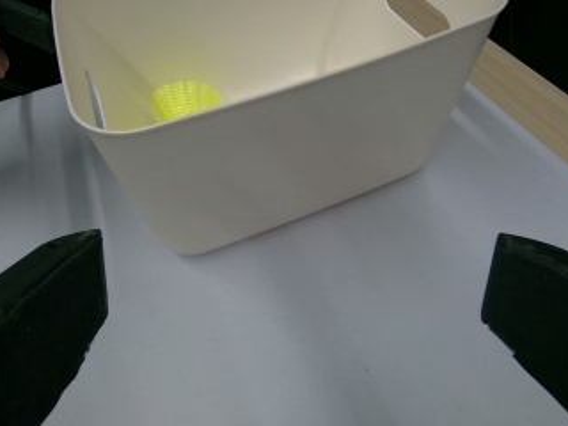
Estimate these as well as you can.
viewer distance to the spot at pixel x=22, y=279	6 centimeters.
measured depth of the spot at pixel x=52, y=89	42 centimeters.
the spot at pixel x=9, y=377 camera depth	5 centimeters.
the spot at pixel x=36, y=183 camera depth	35 centimeters.
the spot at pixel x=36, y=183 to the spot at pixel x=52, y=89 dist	13 centimeters.
